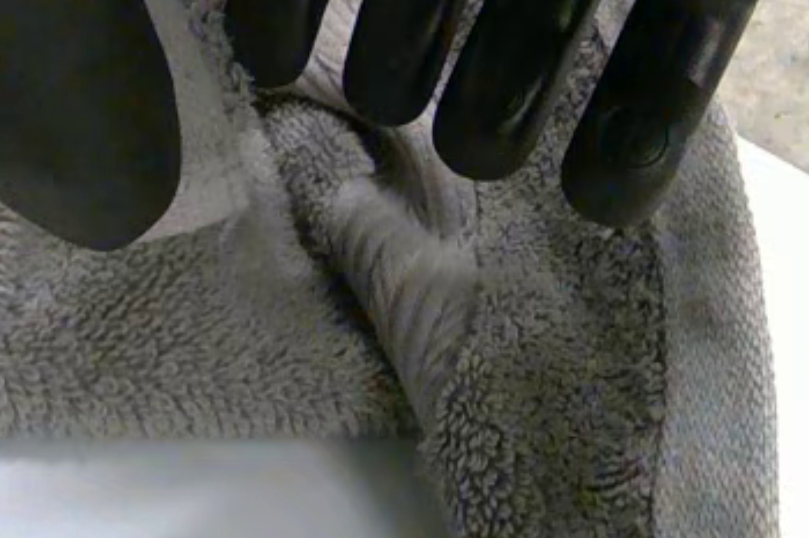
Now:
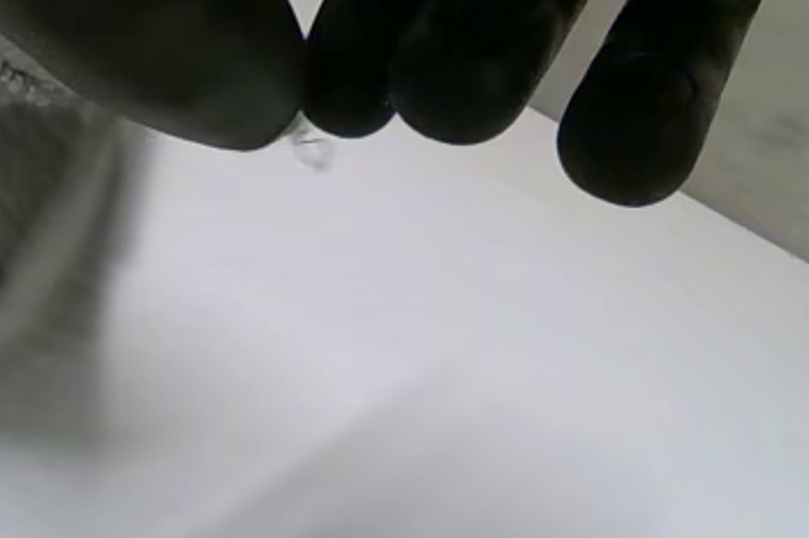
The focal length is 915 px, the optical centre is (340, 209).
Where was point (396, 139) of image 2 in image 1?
hidden
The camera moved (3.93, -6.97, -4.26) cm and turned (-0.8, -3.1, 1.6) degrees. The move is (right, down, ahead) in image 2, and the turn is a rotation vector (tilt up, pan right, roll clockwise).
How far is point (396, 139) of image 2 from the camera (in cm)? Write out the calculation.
Same point in image 1: hidden, so can't triangulate
Depth by eye ≈ 57.9 cm
